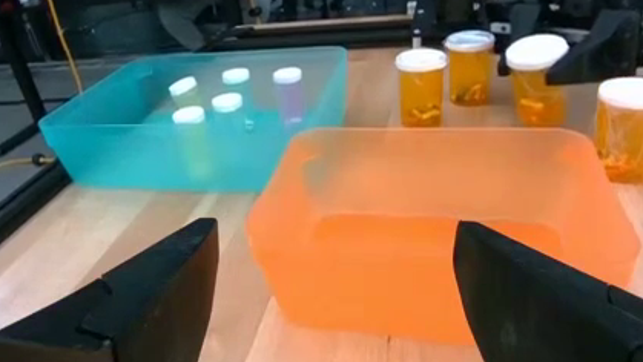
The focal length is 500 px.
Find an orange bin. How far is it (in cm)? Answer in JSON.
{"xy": [373, 190], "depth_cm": 37.4}
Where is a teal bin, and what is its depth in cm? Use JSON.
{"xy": [114, 137], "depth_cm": 42.4}
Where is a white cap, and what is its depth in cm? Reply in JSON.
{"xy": [533, 52], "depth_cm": 41.2}
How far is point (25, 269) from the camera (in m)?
0.37
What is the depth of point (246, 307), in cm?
31.4
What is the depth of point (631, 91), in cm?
35.9
